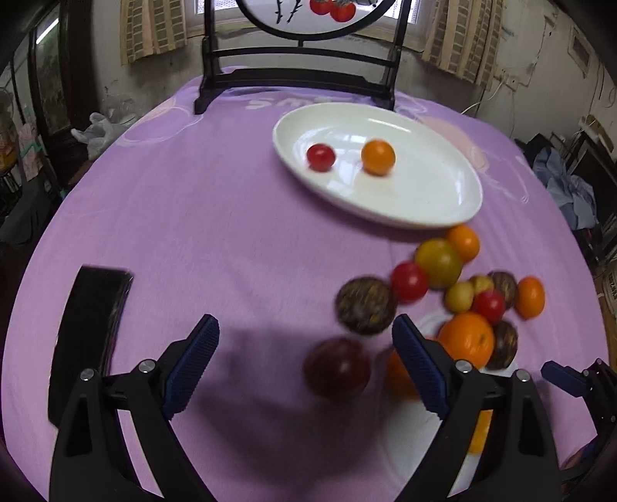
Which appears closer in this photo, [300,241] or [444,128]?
[300,241]

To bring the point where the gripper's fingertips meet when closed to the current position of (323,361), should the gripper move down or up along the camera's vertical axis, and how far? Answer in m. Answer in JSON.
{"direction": "down", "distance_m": 0.019}

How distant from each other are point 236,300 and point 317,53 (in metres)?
0.415

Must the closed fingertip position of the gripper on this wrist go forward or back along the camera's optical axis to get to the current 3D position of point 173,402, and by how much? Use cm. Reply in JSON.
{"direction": "back", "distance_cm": 7.2}

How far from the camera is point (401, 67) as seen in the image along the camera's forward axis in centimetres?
72.3

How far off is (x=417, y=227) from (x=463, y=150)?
11.09 inches

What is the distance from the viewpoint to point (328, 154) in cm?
22.0

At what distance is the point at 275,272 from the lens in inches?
6.84

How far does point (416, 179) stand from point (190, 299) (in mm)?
265

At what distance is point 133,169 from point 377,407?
0.349 meters

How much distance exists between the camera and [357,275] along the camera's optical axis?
0.178 m

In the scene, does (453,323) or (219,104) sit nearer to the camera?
(453,323)

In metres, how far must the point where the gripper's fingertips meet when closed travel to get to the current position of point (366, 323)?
0.042

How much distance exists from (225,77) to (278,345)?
46.8 cm

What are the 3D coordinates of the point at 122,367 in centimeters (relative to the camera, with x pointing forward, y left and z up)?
(11.8, 13.1, -8.1)

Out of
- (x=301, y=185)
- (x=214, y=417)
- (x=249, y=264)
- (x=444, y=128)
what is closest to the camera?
(x=214, y=417)

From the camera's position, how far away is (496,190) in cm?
27.2

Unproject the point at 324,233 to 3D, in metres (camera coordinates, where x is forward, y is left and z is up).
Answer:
(0.198, -0.016, 0.018)

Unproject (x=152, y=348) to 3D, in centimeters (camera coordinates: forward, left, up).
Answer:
(13.1, 10.6, -6.5)

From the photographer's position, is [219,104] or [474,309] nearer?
[474,309]

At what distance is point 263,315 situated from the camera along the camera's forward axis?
0.154 meters

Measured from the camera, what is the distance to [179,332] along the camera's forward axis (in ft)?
0.461

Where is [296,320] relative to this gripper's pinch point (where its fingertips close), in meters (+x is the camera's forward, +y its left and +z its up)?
(0.024, 0.005, -0.009)

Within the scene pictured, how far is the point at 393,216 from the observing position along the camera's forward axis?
167 millimetres

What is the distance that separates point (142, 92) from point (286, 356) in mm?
1377

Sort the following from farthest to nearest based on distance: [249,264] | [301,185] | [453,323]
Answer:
[301,185] > [249,264] > [453,323]

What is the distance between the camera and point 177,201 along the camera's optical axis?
8.06 inches
